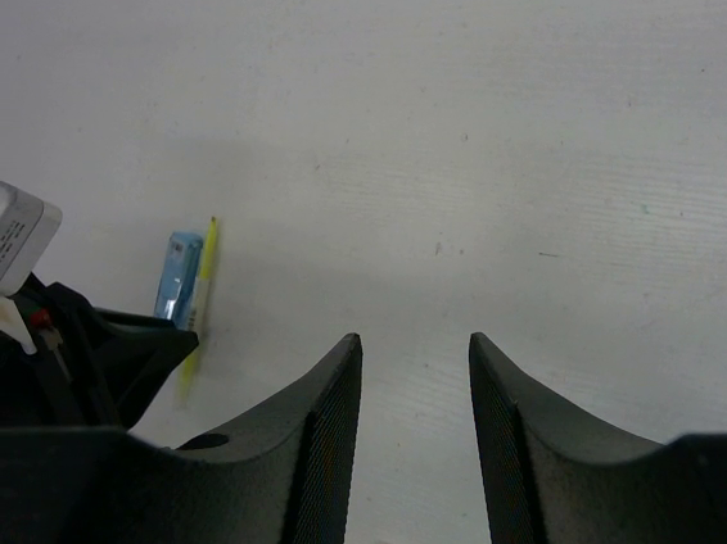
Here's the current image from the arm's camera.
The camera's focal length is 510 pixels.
**Question:** Work out how far left or right the yellow pen at (207, 259) is from the claw. No need to be exact.
**Answer:** From here, 15 cm left.

**Question:** Along the direction of approach, how far does the yellow pen at (207, 259) lie ahead of the tips? No need to be exact.
**Answer:** I'd say 16 cm.

